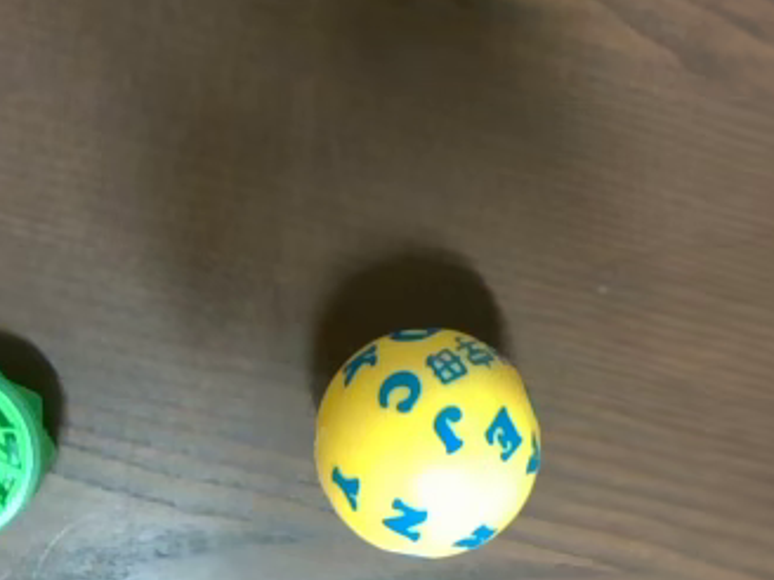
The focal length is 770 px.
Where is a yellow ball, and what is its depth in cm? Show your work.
Location: (428, 427)
Edge pixels: (428, 328), (428, 555)
Size in the image = 555 - 328 = 227 px
Actual size ~ 6.1 cm
Depth = focal length * actual size / size in the image = 770 * 6.1 / 227 = 20.7 cm
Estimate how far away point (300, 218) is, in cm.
24.7
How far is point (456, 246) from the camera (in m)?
0.258
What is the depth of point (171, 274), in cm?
24.1
